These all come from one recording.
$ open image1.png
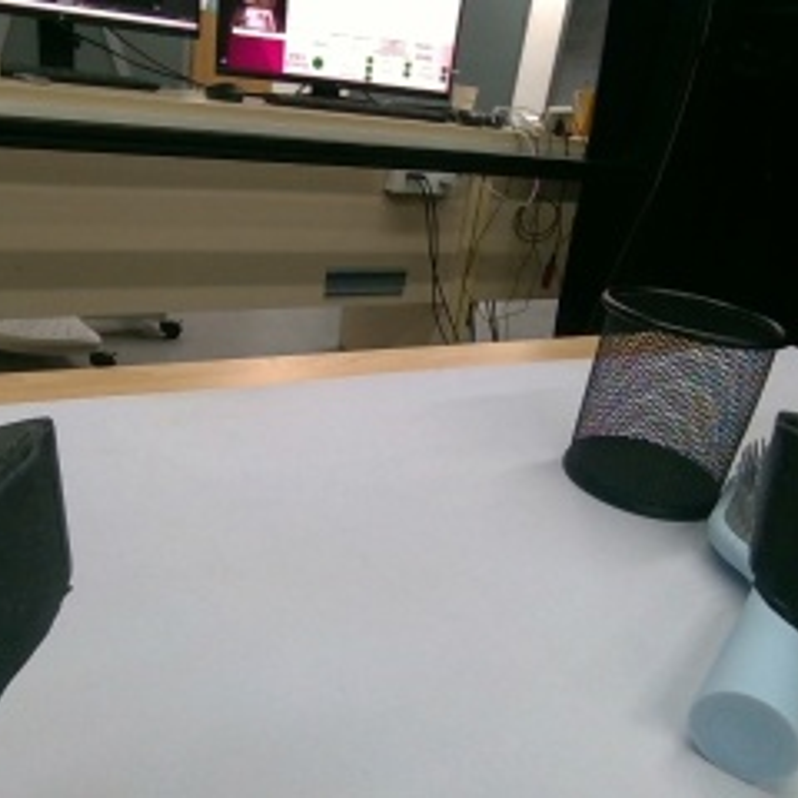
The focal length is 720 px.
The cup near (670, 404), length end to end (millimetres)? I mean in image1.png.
Approximately 120 mm
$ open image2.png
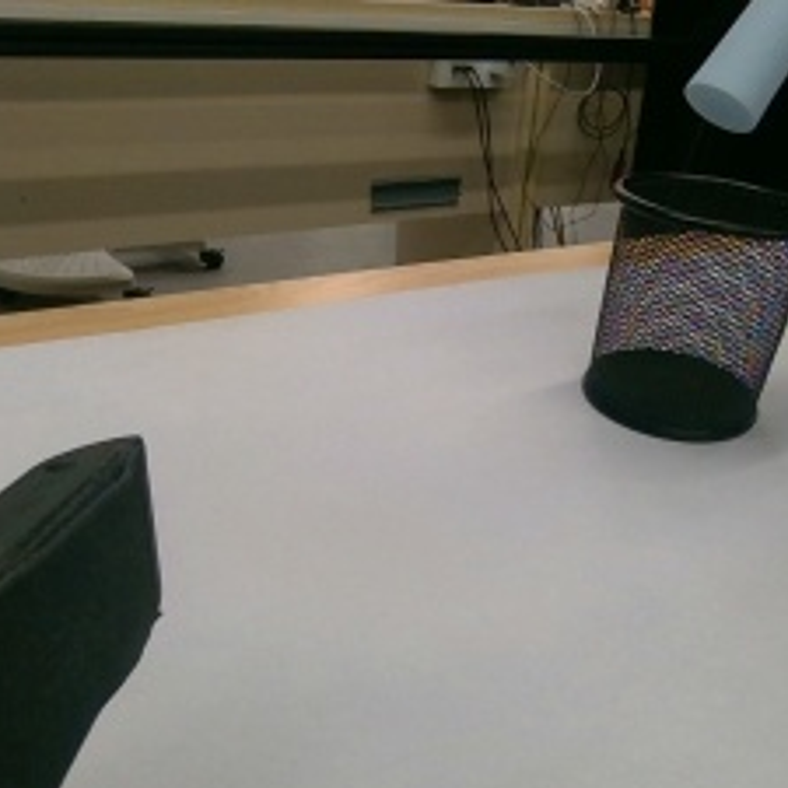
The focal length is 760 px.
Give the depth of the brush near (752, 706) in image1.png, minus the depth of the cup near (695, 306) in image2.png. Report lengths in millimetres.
-98 mm
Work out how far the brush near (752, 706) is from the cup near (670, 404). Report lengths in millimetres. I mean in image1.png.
Approximately 163 mm
